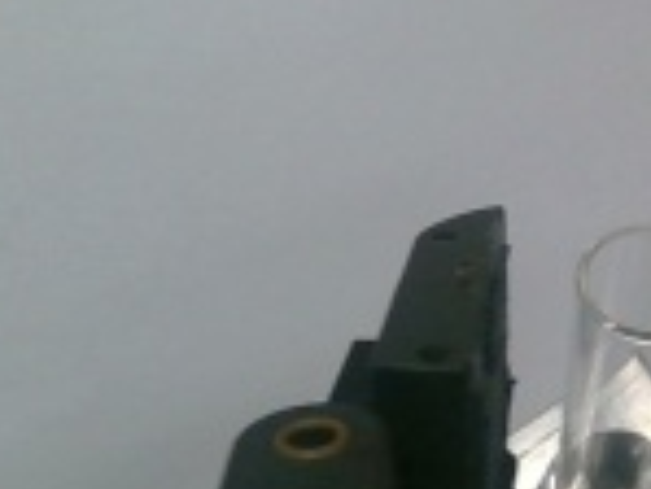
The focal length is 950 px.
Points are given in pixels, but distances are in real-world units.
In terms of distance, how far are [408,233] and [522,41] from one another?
8.1 cm

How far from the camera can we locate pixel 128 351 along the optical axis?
224mm

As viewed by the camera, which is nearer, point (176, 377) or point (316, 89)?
point (176, 377)

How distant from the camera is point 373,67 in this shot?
0.28 meters

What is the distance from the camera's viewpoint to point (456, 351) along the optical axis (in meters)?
0.08

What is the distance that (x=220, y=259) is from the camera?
238 millimetres

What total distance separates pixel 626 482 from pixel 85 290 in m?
0.17

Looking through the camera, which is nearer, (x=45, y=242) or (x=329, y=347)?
(x=329, y=347)

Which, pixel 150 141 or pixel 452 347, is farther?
pixel 150 141

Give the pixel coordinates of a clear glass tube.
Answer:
(631, 386)

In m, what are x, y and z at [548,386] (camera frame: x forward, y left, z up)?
(0.209, -0.050, -0.032)

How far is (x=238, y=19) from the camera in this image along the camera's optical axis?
0.29 meters

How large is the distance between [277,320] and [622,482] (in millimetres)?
143

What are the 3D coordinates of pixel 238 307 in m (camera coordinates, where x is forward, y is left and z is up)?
(0.229, 0.019, -0.015)

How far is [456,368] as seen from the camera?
2.92 inches

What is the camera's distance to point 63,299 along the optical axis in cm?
23.4

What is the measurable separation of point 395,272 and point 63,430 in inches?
3.14

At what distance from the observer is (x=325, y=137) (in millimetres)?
261
